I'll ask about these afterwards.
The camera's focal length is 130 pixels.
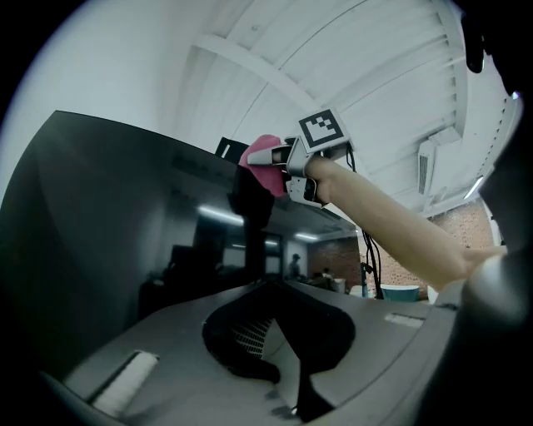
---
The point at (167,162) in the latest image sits 18.0 centimeters from the camera.
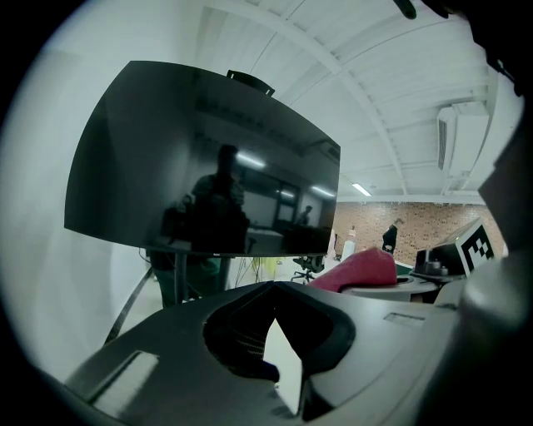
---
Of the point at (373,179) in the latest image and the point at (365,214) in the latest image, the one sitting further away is the point at (365,214) in the latest image.
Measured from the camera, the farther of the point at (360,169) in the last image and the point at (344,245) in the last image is the point at (344,245) in the last image.
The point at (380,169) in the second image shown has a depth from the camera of 255.0 centimeters.
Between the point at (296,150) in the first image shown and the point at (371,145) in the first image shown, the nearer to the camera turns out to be the point at (296,150) in the first image shown.
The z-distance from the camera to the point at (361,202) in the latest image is 423.0 centimeters.
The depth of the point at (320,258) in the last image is 214.5 centimeters.
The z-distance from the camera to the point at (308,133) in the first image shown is 16.3 centimeters.
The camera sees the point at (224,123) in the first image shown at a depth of 121.5 centimeters.
